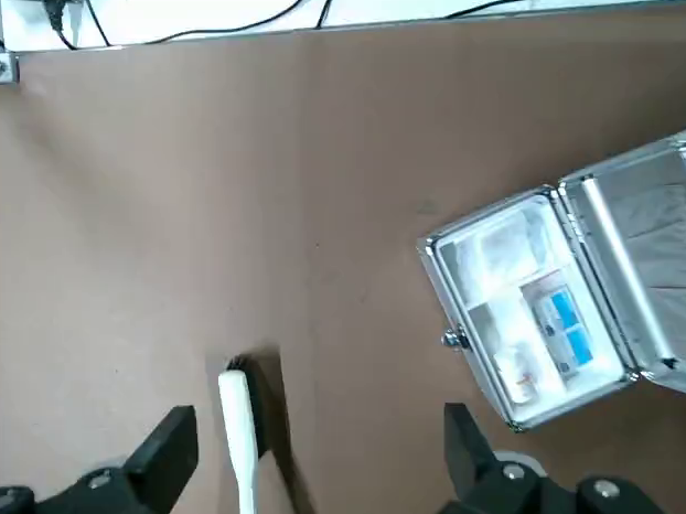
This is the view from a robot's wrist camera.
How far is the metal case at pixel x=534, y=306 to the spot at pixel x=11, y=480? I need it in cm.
79.0

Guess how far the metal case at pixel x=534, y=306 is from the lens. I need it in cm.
50.6

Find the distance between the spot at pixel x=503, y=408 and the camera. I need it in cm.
49.6

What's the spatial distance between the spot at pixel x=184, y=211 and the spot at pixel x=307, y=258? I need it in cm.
19.1

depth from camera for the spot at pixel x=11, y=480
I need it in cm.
64.4

